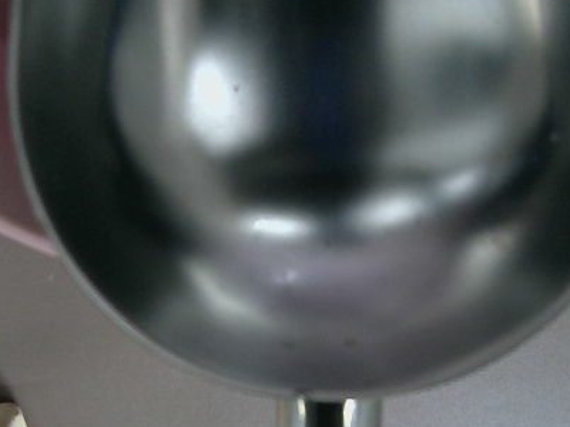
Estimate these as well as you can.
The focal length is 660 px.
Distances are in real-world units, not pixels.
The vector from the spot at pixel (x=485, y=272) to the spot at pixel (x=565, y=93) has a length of 3 centimeters.
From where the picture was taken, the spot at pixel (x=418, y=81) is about 11 centimeters away.
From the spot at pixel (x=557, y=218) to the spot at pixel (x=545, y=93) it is 2 centimeters.
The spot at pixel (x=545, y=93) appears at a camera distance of 11 centimeters.
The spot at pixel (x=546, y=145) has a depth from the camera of 12 centimeters.
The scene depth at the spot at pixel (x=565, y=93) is 11 centimeters.
